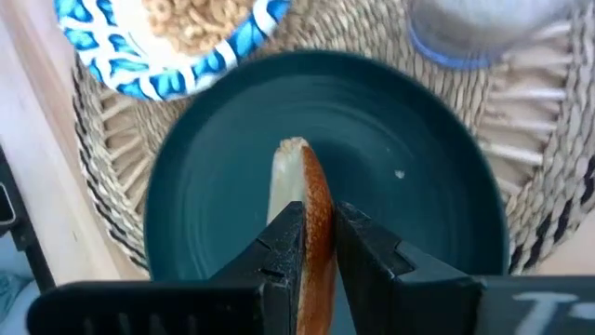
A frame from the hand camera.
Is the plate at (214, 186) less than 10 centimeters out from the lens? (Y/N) N.
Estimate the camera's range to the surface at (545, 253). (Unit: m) Around 0.153 meters.
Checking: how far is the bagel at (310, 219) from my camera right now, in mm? Around 97 millimeters.
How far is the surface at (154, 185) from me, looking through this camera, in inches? Around 7.4 inches.
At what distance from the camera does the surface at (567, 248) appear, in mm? Around 153 millimeters.
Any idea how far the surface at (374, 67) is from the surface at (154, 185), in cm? Around 14.6 centimeters.
